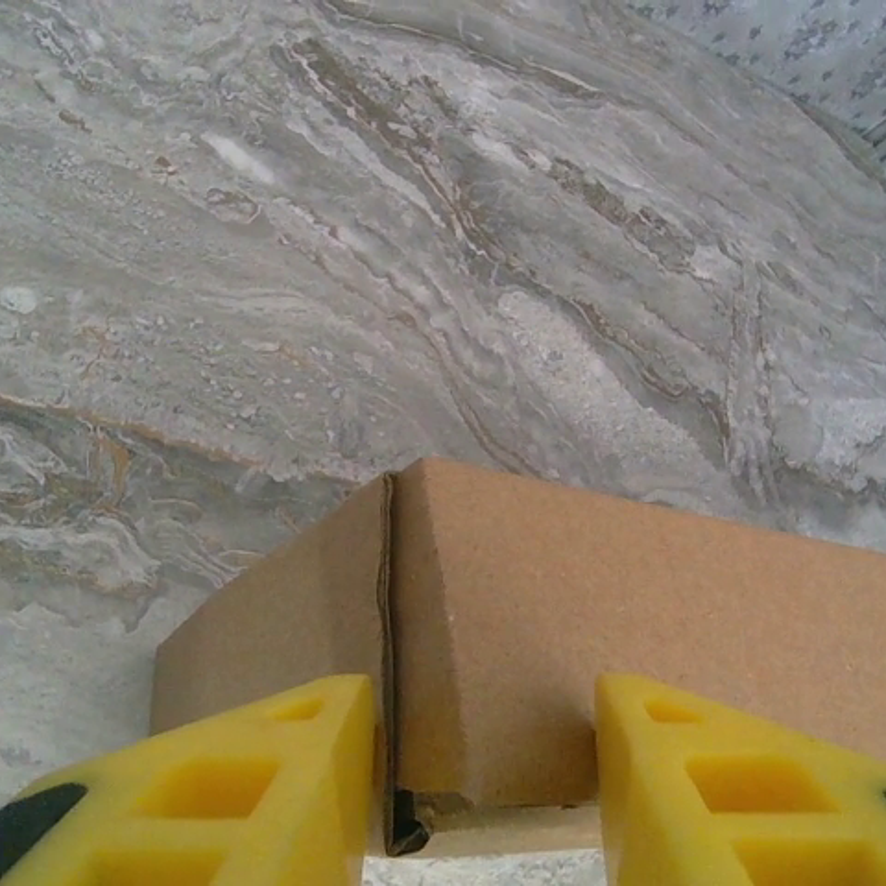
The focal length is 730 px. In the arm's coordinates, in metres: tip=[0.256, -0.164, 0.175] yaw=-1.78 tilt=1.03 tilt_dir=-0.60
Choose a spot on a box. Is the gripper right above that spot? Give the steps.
Box: pixel (484, 591)
Where the gripper would land: (480, 716)
Gap right in the image: about 0.000 m
Gap up in the image: about 0.016 m
Image right, in the arm's axes = (cos(yaw), sin(yaw)) = (cos(-1.78), sin(-1.78)) = (-0.208, -0.978)
Image up, in the arm's axes = (-sin(yaw), cos(yaw)) = (0.978, -0.208)
Move = gap right * image right + gap up * image up = 0.000 * (-0.208, -0.978) + 0.016 * (0.978, -0.208) = (0.016, -0.003) m
Target = tip + move = (0.256, -0.164) + (0.016, -0.003) = (0.272, -0.167) m
Length of the move = sqrt(0.016^2 + (-0.003)^2) = 0.016 m
Lined up (within 0.02 m)? 0.016 < 0.02, so yes
